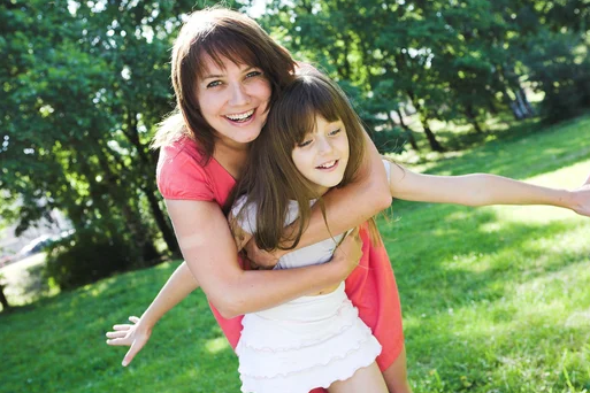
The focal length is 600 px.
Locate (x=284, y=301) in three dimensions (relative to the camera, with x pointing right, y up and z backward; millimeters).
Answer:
(-38, -385, -2178)

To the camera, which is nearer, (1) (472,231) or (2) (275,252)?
(2) (275,252)

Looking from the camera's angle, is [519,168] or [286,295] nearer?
[286,295]

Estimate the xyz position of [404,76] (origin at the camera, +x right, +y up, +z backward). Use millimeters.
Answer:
(4274, 4697, -23259)

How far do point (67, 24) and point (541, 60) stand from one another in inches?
641

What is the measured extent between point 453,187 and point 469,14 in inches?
817

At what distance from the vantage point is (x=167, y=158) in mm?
2339

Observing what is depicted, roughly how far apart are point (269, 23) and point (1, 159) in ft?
21.4

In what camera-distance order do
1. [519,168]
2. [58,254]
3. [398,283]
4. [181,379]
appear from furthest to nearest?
[58,254], [519,168], [398,283], [181,379]

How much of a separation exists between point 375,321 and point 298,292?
61cm

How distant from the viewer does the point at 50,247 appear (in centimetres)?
1666

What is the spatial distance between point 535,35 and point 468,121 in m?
6.11

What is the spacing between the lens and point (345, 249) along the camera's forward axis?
92.8 inches

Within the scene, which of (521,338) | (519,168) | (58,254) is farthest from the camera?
(58,254)

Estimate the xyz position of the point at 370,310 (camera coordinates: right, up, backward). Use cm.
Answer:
(34, -51, -266)

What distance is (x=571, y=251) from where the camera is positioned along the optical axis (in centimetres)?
571

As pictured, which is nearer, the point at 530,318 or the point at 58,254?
the point at 530,318

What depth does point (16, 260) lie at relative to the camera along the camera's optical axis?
35.3 metres

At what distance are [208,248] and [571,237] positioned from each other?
5078 millimetres

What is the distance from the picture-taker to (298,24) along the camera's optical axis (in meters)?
17.7

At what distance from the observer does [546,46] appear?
21.2 m

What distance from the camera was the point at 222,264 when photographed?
217 centimetres

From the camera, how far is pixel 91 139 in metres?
12.2
